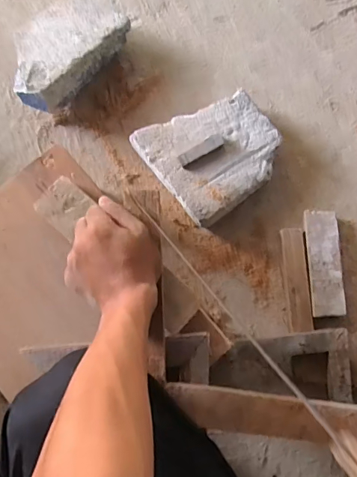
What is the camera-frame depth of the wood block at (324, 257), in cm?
69.5
